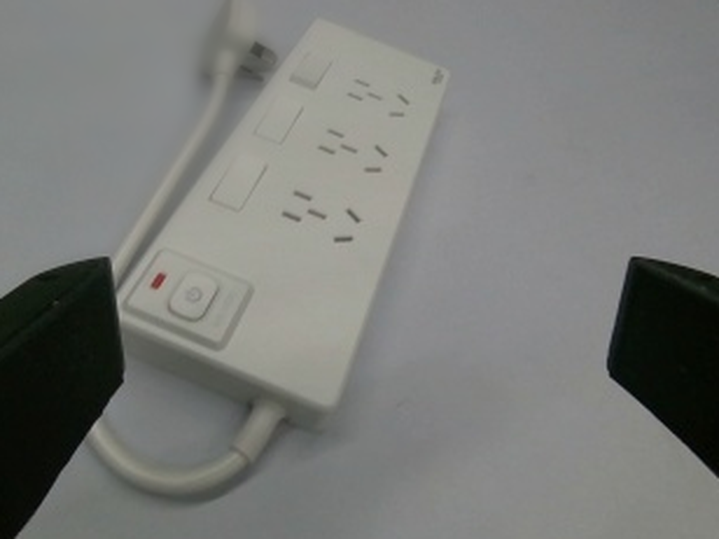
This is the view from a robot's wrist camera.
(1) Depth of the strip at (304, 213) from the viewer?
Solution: 0.211 m
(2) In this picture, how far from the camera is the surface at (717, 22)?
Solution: 0.485 m
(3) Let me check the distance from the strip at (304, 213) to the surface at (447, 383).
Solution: 0.093 m
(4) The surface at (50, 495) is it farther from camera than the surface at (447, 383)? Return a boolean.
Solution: False
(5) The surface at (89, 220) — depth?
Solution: 0.211 m
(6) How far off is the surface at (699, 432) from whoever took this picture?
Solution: 0.080 m
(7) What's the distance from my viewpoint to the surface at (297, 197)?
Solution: 0.215 m
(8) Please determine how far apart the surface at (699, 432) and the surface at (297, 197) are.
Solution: 0.166 m
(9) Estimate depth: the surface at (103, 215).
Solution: 0.214 m
